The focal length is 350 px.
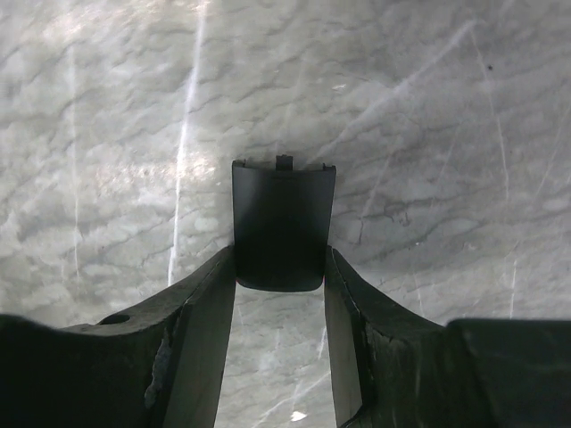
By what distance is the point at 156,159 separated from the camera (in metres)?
0.131

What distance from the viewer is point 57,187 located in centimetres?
13.6

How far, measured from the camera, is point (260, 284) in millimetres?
149

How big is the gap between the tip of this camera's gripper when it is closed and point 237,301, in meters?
0.033

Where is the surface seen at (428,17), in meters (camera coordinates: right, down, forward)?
(0.043, -0.062, 0.110)

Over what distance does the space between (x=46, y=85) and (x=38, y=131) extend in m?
0.018

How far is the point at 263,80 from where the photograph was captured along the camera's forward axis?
119 millimetres

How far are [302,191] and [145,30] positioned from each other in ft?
0.241

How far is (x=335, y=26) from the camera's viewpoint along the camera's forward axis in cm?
11.1

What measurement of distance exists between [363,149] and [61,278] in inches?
5.65

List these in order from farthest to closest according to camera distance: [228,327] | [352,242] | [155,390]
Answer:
1. [352,242]
2. [228,327]
3. [155,390]

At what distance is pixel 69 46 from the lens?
0.114 m

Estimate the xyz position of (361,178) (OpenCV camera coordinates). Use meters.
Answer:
(0.027, -0.013, 0.135)

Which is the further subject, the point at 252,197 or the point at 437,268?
the point at 437,268

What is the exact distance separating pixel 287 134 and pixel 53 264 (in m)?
0.118

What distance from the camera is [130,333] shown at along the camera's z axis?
5.7cm

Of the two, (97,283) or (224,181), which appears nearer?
(224,181)

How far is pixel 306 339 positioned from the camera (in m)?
0.174

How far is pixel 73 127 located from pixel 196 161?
0.148ft

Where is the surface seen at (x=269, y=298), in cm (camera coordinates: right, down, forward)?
(-1.0, 4.0, 16.2)

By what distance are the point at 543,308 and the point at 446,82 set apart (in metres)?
0.121

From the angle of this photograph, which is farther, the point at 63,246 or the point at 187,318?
the point at 63,246

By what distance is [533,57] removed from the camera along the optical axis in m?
0.116

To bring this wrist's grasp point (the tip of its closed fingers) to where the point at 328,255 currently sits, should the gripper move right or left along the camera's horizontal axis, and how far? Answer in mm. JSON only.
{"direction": "right", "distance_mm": 19}

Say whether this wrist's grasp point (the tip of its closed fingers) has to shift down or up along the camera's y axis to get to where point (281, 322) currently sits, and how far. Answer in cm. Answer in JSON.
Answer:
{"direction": "down", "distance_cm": 3.5}

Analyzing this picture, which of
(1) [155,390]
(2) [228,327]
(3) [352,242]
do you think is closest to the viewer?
(1) [155,390]

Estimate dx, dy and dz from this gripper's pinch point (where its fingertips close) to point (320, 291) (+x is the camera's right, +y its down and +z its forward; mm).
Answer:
(18, 17, 11)
